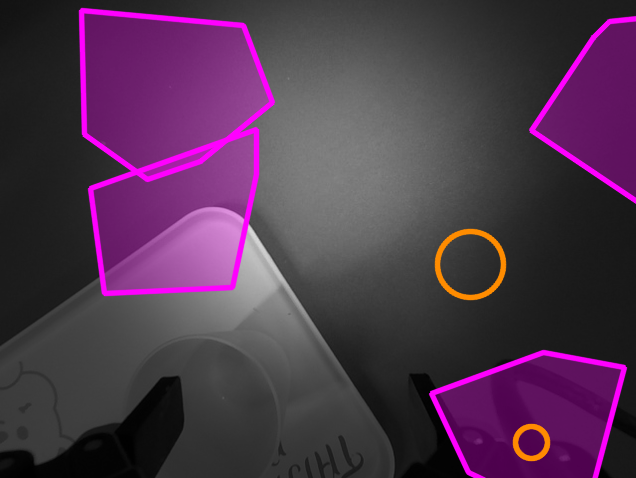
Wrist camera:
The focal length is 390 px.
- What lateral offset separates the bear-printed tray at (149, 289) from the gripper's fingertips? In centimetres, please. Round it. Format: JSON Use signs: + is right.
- {"right_cm": -11}
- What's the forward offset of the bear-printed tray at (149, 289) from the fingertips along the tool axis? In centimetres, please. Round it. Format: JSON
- {"value_cm": 11}
